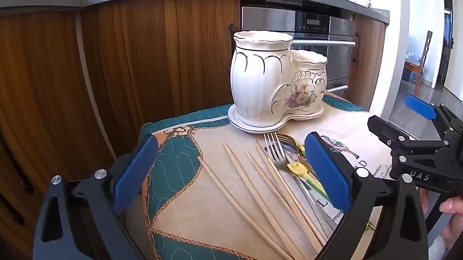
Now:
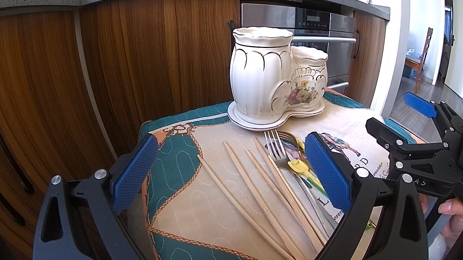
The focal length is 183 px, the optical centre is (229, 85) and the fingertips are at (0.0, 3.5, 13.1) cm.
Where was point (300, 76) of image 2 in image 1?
[299, 79]
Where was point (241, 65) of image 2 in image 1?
[242, 69]
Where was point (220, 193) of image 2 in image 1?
[221, 195]
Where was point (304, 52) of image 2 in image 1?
[303, 56]
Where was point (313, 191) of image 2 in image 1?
[312, 193]
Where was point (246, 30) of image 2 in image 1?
[247, 34]
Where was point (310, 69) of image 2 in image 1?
[309, 72]
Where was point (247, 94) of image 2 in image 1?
[247, 97]
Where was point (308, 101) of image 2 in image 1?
[307, 104]
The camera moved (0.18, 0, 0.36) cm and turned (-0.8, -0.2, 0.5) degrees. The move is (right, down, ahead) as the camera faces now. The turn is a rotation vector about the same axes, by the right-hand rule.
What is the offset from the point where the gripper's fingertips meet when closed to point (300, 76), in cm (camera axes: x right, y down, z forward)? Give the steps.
In image 1: (299, 79)
Lens distortion: small
Corrected for the turn = (299, 79) rotated by (0.8, 0.2, -0.5) degrees = (300, 76)
Shift in x = 300 - 300 = 0 px, too small to triangulate
Estimated depth ≈ 26.0 cm
Right of the camera ≈ 10.5 cm
Down from the camera ≈ -1.4 cm
Offset = (right, down, depth) - fingertips = (10.5, -1.4, 26.0) - (0.0, 3.5, 13.1) = (10.5, -4.9, 12.9) cm
Between the fingers? no
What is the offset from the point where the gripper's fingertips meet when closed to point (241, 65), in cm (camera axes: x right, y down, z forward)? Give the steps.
In image 1: (242, 69)
Lens distortion: small
Corrected for the turn = (242, 69) rotated by (0.8, 0.2, -0.5) degrees = (243, 66)
Shift in x = 243 - 241 = 2 px, too small to triangulate
Estimated depth ≈ 23.8 cm
Right of the camera = (x - centre x) · depth / focal length = (241 - 229) · 23.8 / 183 = 1.6 cm
Down from the camera = (y - centre y) · depth / focal length = (65 - 85) · 23.8 / 183 = -2.6 cm
Offset = (right, down, depth) - fingertips = (1.6, -2.6, 23.8) - (0.0, 3.5, 13.1) = (1.6, -6.1, 10.7) cm
Between the fingers? no
